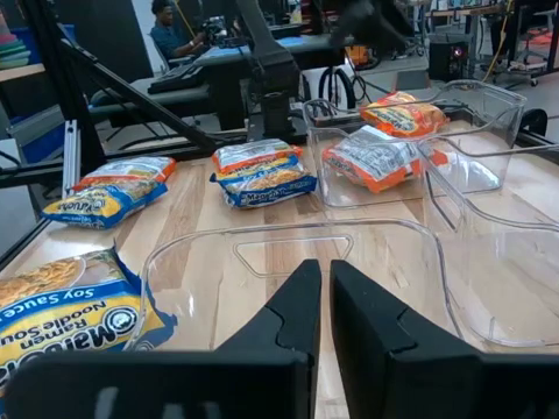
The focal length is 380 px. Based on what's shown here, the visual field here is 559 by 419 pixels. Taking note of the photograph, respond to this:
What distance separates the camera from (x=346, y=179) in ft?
1.863

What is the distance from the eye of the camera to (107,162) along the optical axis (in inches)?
33.35

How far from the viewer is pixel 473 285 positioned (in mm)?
335

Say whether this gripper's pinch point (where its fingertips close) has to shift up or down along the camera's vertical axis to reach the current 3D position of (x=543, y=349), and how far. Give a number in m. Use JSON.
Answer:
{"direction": "down", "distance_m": 0.082}

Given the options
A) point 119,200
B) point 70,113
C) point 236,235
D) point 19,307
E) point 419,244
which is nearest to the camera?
point 19,307

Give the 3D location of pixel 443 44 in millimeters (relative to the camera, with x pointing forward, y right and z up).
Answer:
(4387, 1930, 1944)

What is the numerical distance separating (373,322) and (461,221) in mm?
401

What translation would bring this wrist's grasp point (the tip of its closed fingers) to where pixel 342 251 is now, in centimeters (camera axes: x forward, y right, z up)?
(29.6, 5.5, -2.6)

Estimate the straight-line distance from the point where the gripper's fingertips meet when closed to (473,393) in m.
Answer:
0.073

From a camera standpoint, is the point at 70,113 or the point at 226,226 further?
the point at 70,113

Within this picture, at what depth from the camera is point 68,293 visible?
1.000ft

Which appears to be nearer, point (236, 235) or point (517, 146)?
point (236, 235)

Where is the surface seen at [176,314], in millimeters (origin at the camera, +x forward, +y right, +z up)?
(364, -99, -101)

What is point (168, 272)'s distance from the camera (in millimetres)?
429

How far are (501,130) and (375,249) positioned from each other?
0.389m

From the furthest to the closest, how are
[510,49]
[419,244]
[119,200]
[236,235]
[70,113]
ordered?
[510,49] > [70,113] > [119,200] > [236,235] > [419,244]

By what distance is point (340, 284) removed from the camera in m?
0.087

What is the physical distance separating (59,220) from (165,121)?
28.4cm

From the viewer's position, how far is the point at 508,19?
13.703ft

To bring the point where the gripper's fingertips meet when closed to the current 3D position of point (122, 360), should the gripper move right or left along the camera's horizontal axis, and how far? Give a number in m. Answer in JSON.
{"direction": "left", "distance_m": 0.028}

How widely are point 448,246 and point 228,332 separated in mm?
239

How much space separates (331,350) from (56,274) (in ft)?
0.790

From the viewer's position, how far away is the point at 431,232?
411 millimetres

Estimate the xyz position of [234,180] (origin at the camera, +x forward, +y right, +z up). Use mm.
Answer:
(521, -61, 39)

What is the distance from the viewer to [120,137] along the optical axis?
96.1 centimetres

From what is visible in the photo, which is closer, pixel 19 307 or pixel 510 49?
pixel 19 307

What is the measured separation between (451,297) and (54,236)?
0.566 meters
